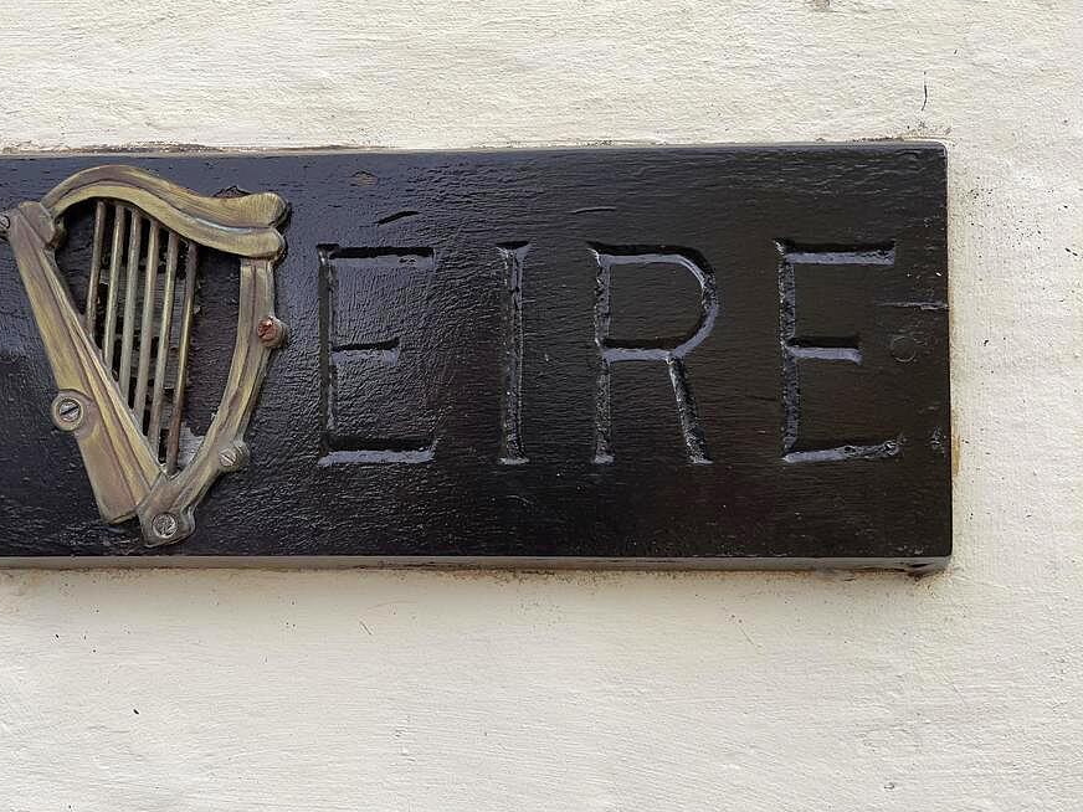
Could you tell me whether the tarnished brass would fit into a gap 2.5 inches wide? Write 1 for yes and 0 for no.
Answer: 0
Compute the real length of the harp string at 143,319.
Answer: It measures roughly 3.9 inches.
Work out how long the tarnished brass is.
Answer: Somewhere around 5.4 inches.
